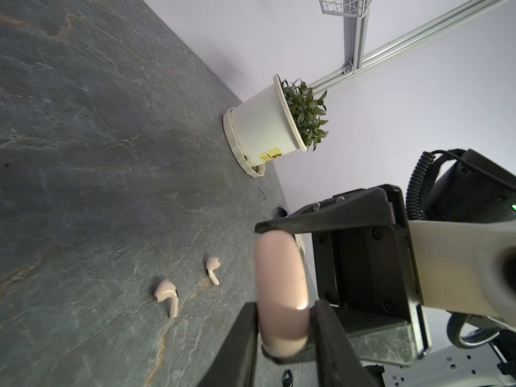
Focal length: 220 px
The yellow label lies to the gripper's left.
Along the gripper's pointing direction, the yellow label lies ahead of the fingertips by forty-one centimetres.
